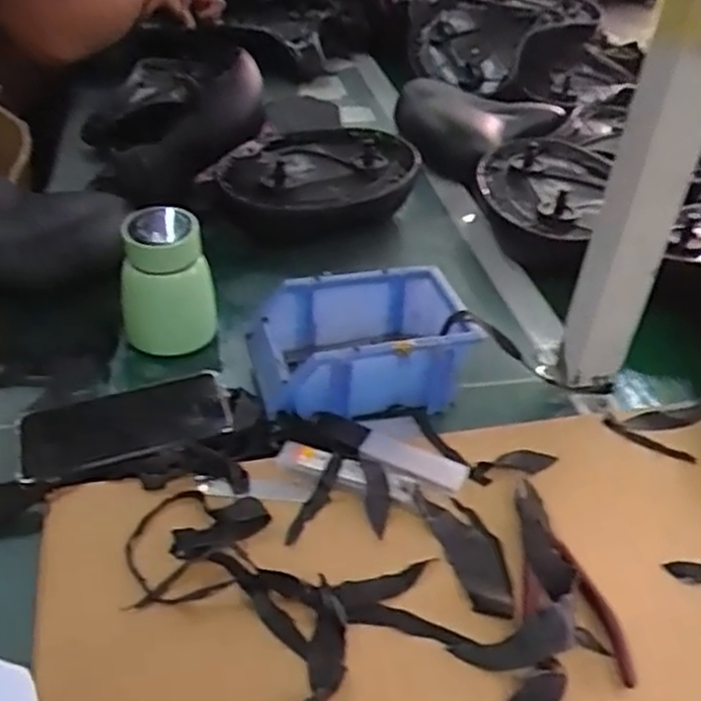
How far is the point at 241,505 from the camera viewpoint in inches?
20.73

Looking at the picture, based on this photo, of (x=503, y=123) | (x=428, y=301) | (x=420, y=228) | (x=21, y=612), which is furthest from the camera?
(x=503, y=123)

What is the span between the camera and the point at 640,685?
0.444 metres

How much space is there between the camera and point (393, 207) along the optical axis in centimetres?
92.0

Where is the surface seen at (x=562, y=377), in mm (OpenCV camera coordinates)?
(194, 25, 693)

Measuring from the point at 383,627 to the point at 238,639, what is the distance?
90 millimetres

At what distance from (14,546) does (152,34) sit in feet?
3.524

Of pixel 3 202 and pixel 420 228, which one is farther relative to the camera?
pixel 420 228

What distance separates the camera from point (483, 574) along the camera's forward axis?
19.65 inches

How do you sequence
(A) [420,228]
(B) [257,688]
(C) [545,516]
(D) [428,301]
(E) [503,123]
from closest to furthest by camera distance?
(B) [257,688] → (C) [545,516] → (D) [428,301] → (A) [420,228] → (E) [503,123]

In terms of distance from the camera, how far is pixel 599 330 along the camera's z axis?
0.636 metres

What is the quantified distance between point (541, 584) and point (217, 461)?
0.243 meters

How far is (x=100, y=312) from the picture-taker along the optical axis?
0.703m

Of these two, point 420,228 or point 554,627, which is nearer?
point 554,627

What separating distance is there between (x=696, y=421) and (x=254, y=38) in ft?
3.492

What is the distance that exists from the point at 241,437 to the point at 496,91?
0.902 meters

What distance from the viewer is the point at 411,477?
22.00 inches

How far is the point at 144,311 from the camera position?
677 millimetres

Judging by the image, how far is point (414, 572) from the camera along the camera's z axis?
1.639 feet

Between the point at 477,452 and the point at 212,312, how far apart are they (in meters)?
0.285

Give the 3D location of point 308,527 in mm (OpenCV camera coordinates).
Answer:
(-30, 126, 528)

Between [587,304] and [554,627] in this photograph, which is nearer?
[554,627]

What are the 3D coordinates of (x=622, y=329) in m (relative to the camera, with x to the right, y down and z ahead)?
(0.227, -0.018, 0.635)
